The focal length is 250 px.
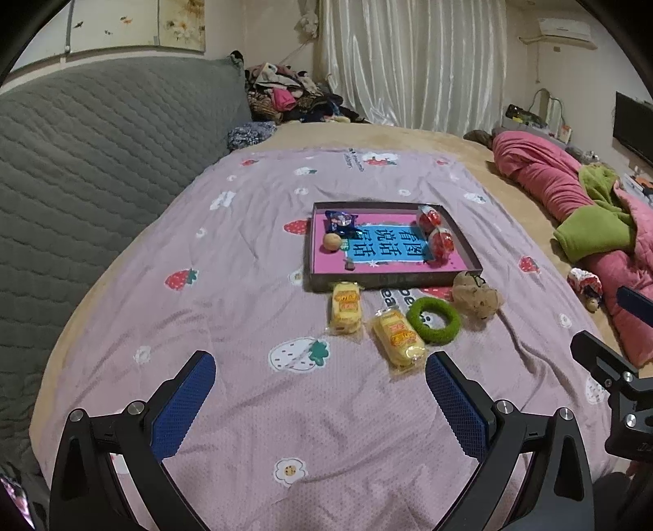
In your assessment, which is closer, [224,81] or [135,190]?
[135,190]

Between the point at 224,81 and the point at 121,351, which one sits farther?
the point at 224,81

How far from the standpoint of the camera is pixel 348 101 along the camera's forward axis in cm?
203.3

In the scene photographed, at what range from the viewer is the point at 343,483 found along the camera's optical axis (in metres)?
0.192

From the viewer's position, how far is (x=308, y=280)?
0.413m

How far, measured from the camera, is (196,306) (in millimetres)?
358

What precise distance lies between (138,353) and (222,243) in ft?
0.900

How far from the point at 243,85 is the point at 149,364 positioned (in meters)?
1.729

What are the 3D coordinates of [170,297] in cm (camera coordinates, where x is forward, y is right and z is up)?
(36.5, -25.2, -3.0)

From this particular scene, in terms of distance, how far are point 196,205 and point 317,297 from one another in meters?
0.451

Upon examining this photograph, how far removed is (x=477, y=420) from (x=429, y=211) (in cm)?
47.8

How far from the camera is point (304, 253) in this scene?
461mm

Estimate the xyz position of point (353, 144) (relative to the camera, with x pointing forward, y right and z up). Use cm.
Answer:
(102.6, 14.1, 61.7)

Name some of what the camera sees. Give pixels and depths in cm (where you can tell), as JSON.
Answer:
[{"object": "green ring", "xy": [437, 337]}, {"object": "blue packet", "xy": [341, 223], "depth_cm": 48.6}, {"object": "brown plush toy", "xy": [478, 300], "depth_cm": 31.1}, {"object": "small orange ball", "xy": [333, 242], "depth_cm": 45.1}, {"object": "tray", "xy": [392, 282], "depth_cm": 39.3}, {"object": "strawberry-print bedspread", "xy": [245, 286], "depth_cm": 39.6}]

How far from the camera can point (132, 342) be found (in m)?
0.295

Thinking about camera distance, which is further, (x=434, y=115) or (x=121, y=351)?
(x=434, y=115)

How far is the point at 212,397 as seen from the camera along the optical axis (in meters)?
0.257

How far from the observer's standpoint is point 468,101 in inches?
77.92
